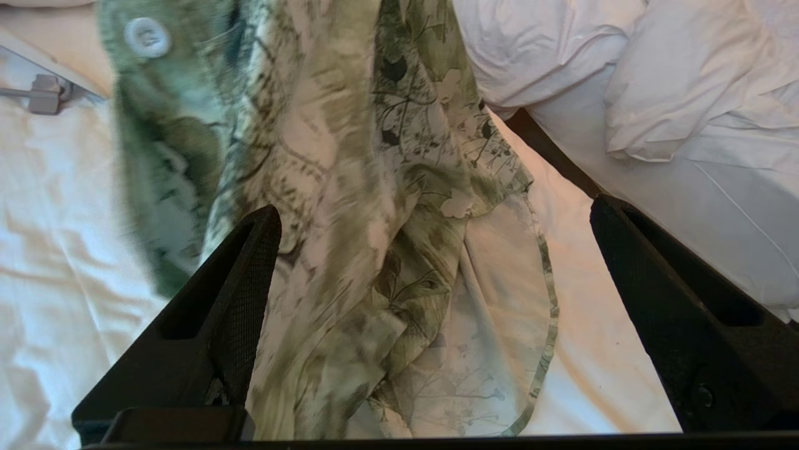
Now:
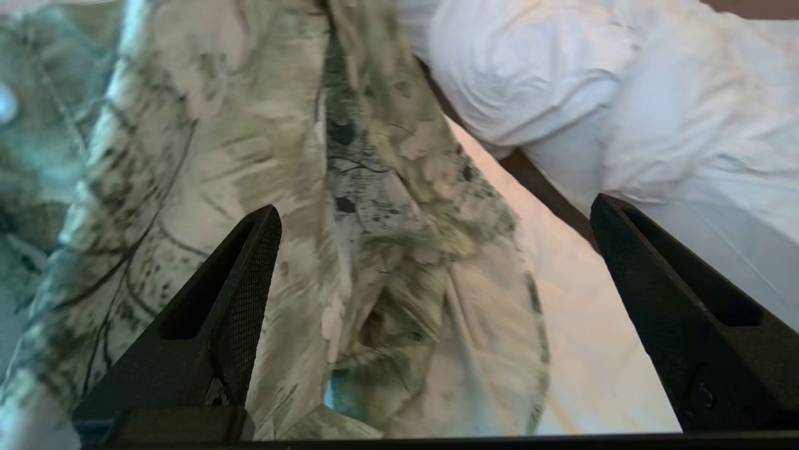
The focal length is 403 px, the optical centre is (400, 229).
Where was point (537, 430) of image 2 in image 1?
[545, 378]
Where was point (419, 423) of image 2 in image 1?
[436, 372]
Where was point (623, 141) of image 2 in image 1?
[630, 99]
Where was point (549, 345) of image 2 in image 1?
[558, 301]
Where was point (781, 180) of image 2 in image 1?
[787, 137]
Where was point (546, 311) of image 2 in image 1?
[554, 269]
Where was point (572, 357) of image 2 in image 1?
[579, 311]
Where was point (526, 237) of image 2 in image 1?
[536, 197]
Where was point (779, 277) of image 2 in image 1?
[779, 234]
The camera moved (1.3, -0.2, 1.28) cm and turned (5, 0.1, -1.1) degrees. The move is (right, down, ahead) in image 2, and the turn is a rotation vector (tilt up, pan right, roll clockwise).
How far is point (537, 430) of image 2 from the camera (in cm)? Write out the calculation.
Same point in image 1: (545, 378)
Lens distortion: small
Corrected for the turn = (545, 378) rotated by (-5, -0.1, 1.1) degrees = (546, 422)
Shift in x = 546 - 537 = 9 px, too small to triangulate
Depth by eye ≈ 32.9 cm
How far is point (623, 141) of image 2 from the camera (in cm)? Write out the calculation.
Same point in image 1: (630, 99)
Lens distortion: small
Corrected for the turn = (630, 99) rotated by (-5, -0.1, 1.1) degrees = (626, 141)
Shift in x = 626 - 623 = 3 px, too small to triangulate
Depth by eye ≈ 84.0 cm
